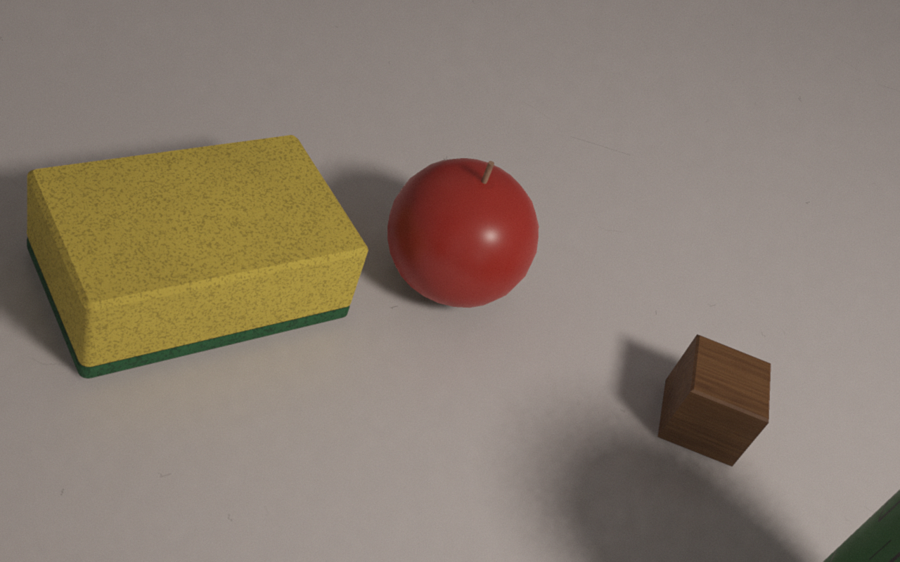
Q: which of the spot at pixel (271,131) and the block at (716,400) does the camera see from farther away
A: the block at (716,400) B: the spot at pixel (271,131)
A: B
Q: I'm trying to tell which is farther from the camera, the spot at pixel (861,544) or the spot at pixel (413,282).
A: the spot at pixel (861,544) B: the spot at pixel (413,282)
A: B
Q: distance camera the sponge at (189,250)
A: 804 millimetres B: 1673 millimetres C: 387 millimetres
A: C
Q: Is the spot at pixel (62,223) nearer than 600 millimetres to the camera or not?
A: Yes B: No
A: A
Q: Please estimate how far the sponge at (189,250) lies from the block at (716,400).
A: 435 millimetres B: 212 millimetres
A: B
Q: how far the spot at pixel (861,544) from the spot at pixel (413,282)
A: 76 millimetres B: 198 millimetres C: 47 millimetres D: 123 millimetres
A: B
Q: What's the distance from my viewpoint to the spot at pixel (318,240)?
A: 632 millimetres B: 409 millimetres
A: B
